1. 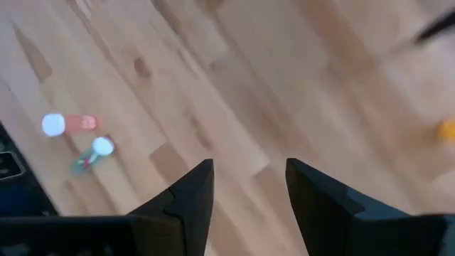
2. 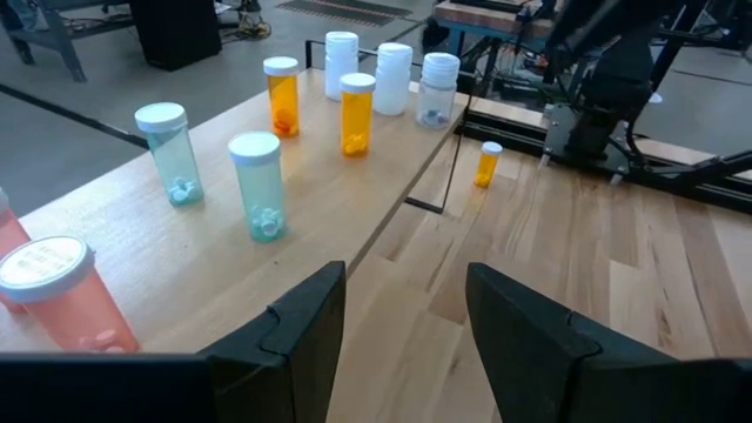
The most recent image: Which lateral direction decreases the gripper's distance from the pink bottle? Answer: left
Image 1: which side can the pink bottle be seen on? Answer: left
